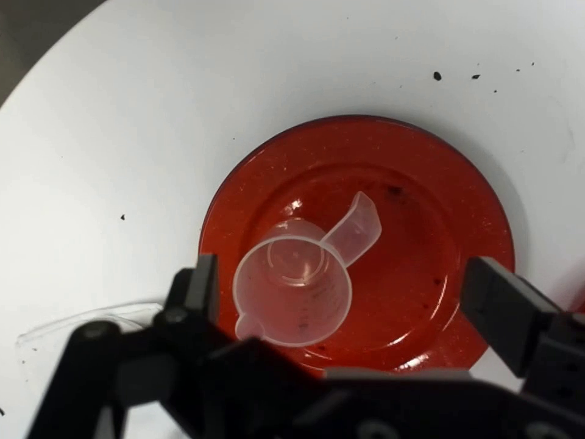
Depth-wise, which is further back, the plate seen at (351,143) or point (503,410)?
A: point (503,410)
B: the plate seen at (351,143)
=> B
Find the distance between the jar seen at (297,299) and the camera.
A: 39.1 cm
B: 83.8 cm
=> A
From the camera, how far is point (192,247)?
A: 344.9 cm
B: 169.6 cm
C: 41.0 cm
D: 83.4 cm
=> C
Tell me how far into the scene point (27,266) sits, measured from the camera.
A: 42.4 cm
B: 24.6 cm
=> A
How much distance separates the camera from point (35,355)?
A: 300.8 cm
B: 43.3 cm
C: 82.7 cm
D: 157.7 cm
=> B
